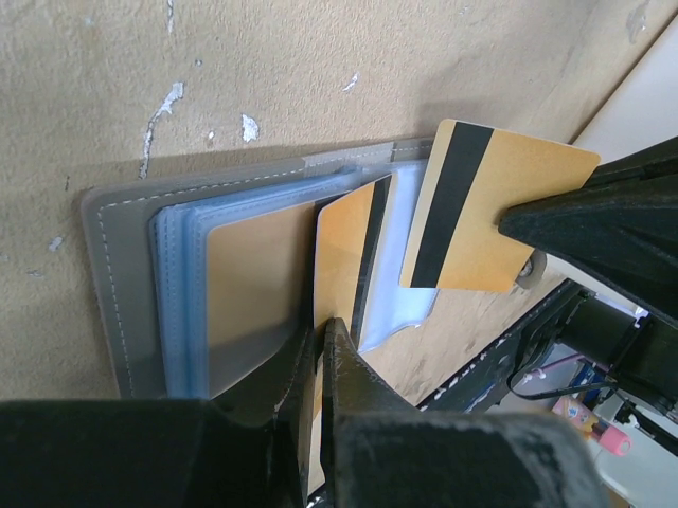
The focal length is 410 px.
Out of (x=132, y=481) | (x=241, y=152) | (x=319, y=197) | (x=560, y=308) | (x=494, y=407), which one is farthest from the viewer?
(x=494, y=407)

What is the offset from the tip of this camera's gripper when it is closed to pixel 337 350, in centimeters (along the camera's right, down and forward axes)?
(0.6, 0.0, -4.0)

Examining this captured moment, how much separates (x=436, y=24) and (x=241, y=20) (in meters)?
0.07

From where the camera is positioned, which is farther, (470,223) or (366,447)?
(470,223)

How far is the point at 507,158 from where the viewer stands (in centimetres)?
14.3

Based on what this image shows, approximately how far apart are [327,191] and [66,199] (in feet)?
0.24

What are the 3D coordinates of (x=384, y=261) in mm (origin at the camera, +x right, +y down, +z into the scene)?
(17, 2, 179)

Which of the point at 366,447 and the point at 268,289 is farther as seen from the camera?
the point at 268,289

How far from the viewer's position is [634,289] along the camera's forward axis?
15.0 centimetres

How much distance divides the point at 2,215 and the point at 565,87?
25.3cm

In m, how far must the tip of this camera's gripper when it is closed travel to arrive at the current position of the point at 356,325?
0.04

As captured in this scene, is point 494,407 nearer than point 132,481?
No

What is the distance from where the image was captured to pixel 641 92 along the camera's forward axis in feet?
0.86

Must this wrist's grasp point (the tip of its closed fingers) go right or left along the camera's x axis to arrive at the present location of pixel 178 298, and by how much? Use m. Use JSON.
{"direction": "left", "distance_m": 0.038}

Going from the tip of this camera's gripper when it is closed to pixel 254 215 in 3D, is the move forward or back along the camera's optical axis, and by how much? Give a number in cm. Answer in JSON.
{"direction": "back", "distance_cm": 2.9}

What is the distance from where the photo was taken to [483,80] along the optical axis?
0.560ft

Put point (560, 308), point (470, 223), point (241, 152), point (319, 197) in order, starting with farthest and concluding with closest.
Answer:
point (560, 308), point (470, 223), point (319, 197), point (241, 152)

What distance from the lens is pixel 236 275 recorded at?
0.12m

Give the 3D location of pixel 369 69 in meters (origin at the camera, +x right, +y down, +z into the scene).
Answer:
(0.008, -0.059, 0.127)

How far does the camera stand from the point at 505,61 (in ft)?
0.58

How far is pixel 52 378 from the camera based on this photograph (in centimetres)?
10.5

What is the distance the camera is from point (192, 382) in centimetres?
13.2

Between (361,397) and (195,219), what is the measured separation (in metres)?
0.06

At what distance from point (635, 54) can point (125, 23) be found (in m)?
0.32

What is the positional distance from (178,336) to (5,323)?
41mm

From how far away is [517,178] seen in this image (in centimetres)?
14.8

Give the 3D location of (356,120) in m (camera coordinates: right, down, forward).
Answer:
(0.004, -0.045, 0.134)
